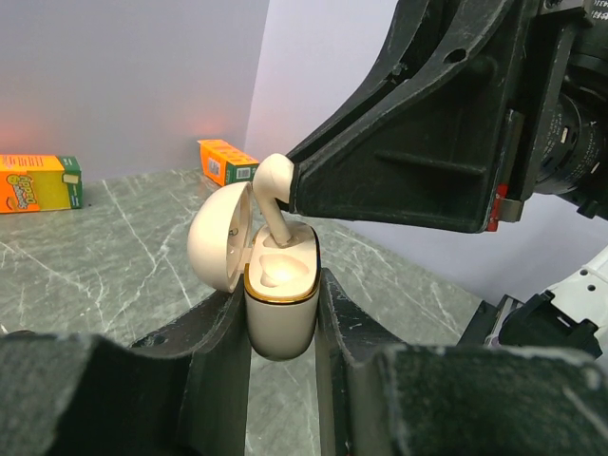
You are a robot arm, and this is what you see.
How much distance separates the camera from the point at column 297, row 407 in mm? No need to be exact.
It's about 395mm away.
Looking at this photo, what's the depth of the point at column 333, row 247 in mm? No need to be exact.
Depth: 724mm.
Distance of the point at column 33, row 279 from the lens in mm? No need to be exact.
Looks like 469mm.
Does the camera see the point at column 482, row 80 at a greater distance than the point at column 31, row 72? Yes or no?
No.
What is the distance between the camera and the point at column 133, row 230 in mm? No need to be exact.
Roughly 619mm.
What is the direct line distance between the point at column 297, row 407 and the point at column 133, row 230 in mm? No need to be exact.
404mm
